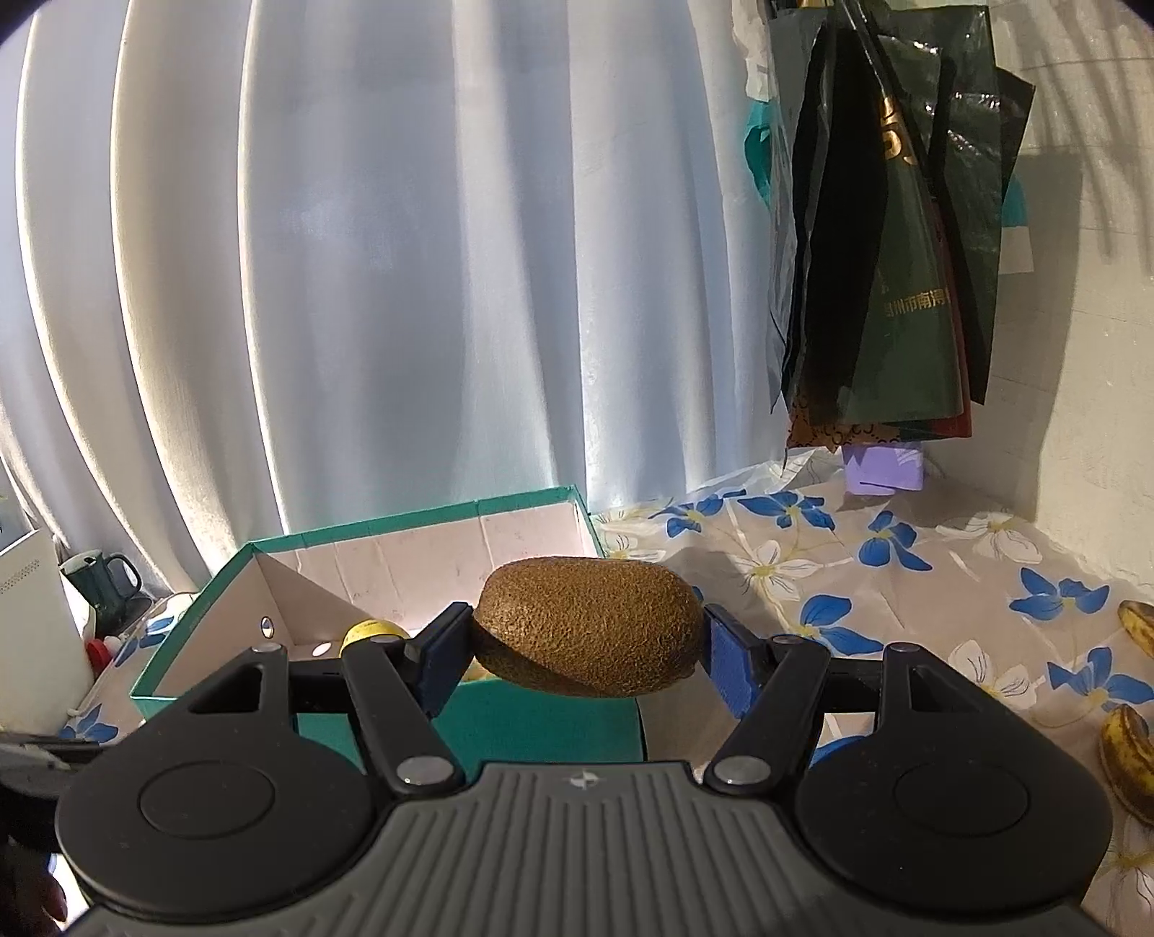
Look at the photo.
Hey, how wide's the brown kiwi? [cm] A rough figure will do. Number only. 3
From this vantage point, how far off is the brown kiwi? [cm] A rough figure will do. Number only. 12
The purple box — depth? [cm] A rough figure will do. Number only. 41
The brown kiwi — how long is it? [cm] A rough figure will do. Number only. 6
